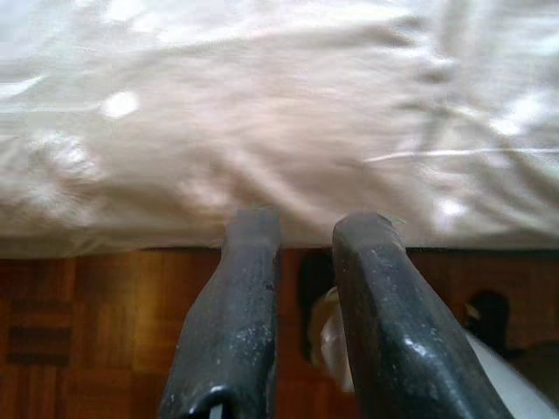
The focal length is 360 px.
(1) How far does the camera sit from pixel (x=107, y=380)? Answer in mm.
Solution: Looks like 759 millimetres.
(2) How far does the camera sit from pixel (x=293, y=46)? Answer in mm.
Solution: Looks like 254 millimetres.
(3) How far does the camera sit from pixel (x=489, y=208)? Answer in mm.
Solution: Looks like 253 millimetres.
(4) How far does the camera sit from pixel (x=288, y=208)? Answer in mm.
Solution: Looks like 257 millimetres.
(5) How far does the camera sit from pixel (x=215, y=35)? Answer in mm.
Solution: Looks like 259 millimetres.
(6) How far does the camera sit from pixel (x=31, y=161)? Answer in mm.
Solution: Looks like 264 millimetres.
